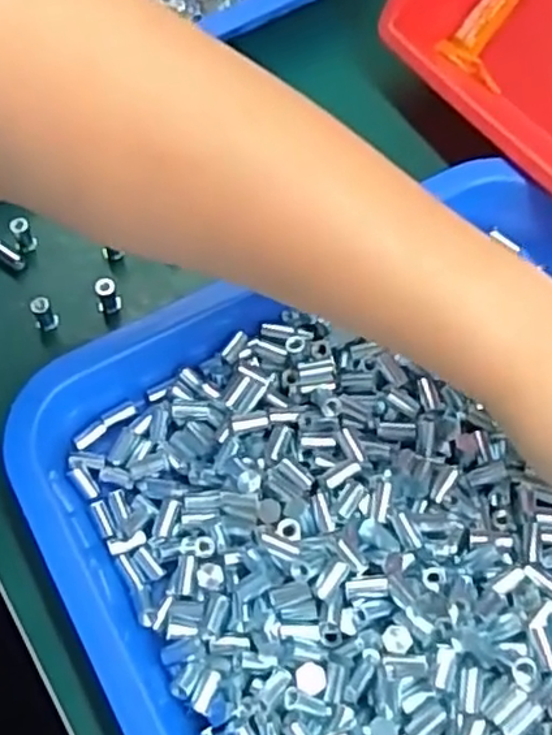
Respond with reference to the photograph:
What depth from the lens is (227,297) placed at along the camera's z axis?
0.382 meters

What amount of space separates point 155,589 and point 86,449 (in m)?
0.074

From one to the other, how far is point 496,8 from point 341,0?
0.093 m

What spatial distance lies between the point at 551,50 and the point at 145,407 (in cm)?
29.2

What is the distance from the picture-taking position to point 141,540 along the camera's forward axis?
1.149 feet

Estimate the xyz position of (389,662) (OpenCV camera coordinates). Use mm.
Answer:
(42, 112, 304)

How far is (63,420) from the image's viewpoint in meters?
0.365

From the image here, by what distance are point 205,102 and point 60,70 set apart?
45 millimetres

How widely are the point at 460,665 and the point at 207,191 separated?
0.644 ft

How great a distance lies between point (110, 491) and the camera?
0.361m

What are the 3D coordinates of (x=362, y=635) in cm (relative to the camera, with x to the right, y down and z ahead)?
(3.3, 10.6, 31.5)

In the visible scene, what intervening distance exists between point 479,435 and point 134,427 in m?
0.156

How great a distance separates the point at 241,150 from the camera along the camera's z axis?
25.6 cm

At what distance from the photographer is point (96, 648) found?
321mm

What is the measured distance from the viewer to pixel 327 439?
358mm

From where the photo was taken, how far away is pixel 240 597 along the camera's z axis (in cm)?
32.1

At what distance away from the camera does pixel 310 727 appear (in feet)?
0.999

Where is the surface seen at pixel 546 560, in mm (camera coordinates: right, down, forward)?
(113, 83, 350)
